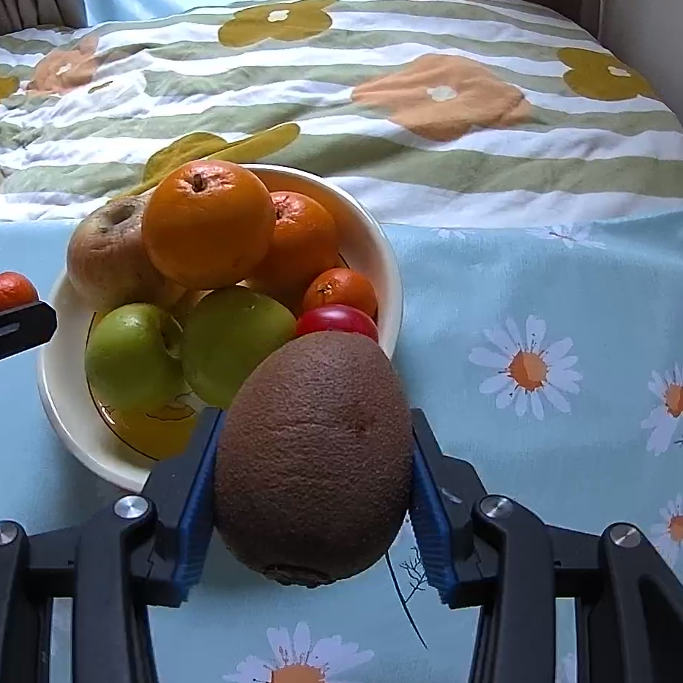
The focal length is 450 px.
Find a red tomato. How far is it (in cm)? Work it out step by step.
Position in the image: (330, 315)
Edges: (298, 319), (374, 323)
Size in the image = sqrt((374 - 298)^2 + (323 - 319)^2) = 76 px
Real size: about 3.2 cm
Distance from the camera = focal length * real size / size in the image = 450 * 3.2 / 76 = 18.9 cm
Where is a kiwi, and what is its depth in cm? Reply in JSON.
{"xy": [314, 460], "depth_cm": 8.9}
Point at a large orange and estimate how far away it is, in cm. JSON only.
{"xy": [208, 219], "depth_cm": 17.3}
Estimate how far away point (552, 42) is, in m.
0.747
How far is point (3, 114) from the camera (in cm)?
85.0
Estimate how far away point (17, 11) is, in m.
1.007
